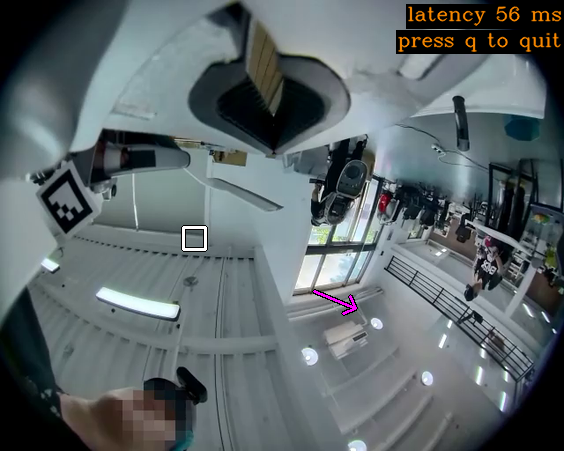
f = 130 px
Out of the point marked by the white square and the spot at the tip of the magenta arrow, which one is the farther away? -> The spot at the tip of the magenta arrow.
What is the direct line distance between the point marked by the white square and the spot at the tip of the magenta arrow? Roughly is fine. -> About 6.0m.
